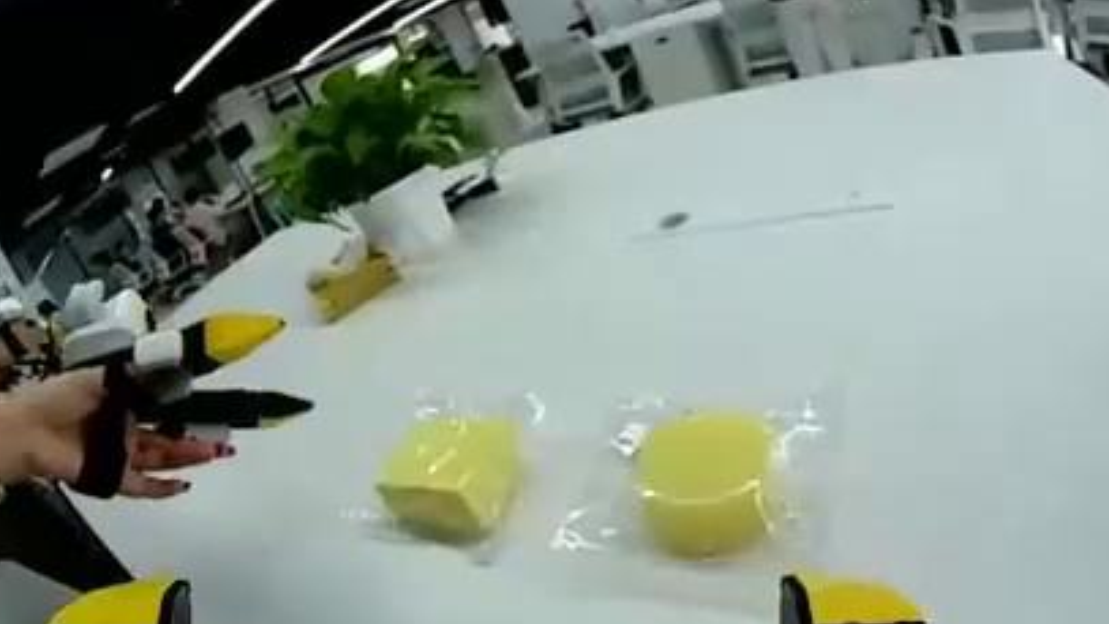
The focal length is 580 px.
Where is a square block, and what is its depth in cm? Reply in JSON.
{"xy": [450, 472], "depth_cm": 36.1}
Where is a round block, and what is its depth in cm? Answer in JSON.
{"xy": [704, 483], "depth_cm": 26.8}
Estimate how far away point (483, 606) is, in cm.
30.9
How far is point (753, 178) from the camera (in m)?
0.631
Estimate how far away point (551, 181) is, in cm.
97.8
